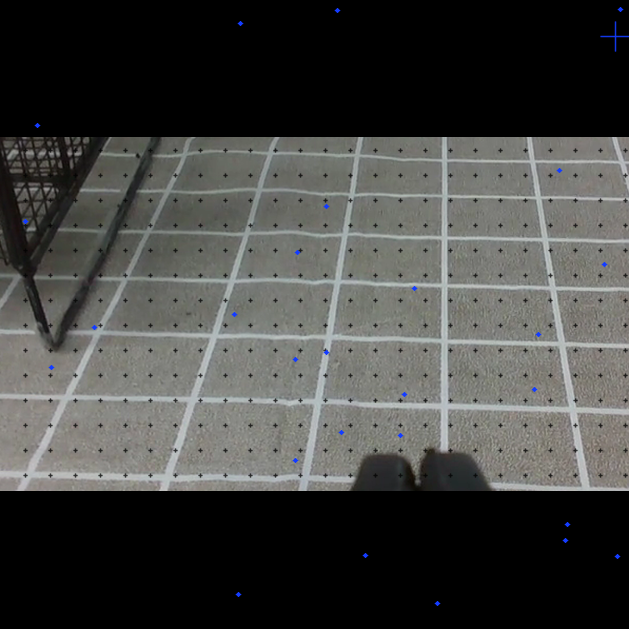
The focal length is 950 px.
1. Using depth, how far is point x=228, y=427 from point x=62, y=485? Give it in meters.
I get 0.061 m.
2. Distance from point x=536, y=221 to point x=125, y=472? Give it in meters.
Best guess: 0.238 m.
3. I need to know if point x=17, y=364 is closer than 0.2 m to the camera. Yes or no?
No
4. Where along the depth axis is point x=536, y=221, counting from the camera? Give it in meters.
Point x=536, y=221 sits about 0.468 m away.
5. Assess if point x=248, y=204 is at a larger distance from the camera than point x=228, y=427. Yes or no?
Yes
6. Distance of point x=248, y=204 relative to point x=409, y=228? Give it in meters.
I get 0.084 m.
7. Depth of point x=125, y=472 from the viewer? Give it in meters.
It's roughly 0.348 m from the lens.
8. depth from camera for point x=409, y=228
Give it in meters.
It's about 0.469 m away.
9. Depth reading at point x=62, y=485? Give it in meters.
That's 0.344 m.
